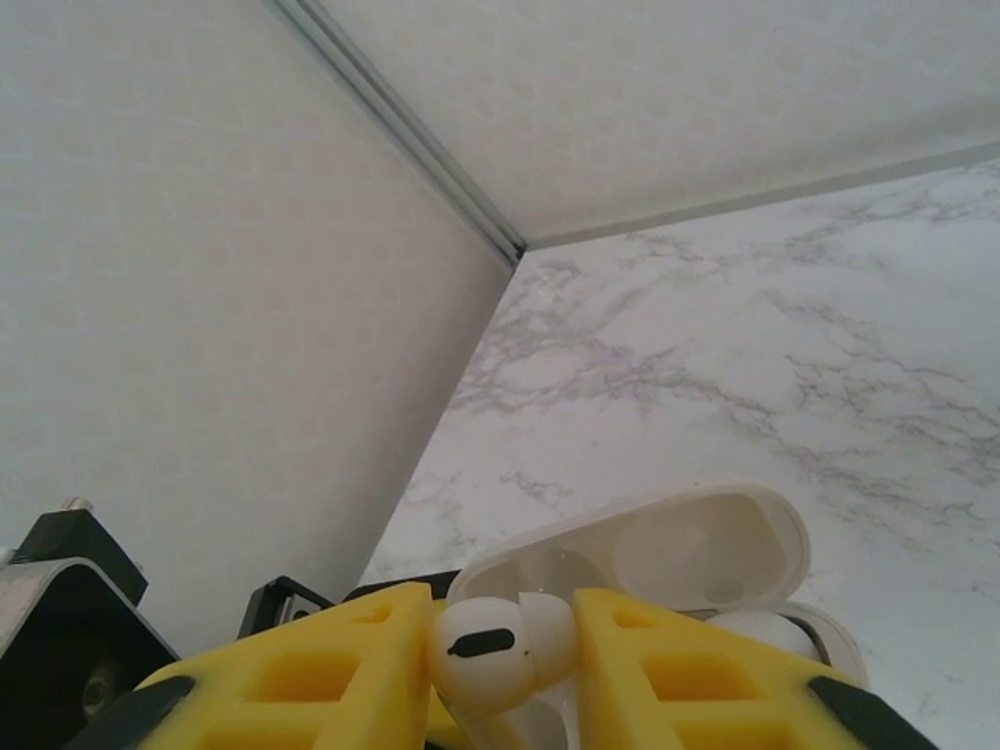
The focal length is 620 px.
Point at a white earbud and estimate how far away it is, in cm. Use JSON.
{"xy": [477, 641], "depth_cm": 8.9}
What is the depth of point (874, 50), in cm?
48.3
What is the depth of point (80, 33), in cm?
54.2
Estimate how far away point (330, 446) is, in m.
0.722
